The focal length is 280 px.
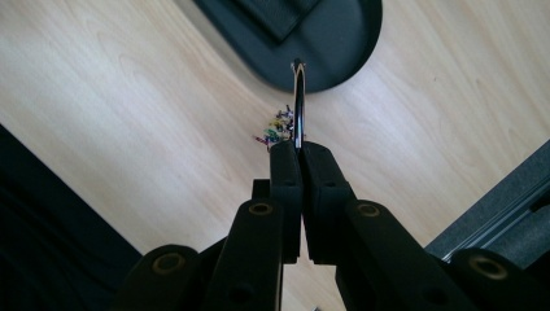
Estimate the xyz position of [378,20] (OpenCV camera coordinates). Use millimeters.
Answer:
(111, -145, 300)

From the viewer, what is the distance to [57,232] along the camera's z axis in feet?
1.057

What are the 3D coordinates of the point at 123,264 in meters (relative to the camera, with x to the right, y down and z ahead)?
(-0.176, 0.128, 0.327)

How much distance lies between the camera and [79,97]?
0.963 feet

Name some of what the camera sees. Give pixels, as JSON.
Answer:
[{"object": "thin silver metal ring", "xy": [298, 104]}]

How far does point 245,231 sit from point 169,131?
10.53 inches

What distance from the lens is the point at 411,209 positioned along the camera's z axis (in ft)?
1.130

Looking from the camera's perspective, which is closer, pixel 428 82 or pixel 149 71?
pixel 149 71

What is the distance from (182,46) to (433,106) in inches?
11.45

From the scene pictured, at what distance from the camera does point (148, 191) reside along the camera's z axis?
0.313m

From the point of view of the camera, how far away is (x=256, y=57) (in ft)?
0.991

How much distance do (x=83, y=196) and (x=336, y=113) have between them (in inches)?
11.61

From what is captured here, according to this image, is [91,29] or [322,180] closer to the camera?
[322,180]

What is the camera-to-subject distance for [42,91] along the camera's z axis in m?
0.290

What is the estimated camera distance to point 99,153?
0.994ft

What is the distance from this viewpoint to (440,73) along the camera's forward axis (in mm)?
323

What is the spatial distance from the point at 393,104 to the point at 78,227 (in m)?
0.389

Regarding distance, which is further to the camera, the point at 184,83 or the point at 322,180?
the point at 184,83
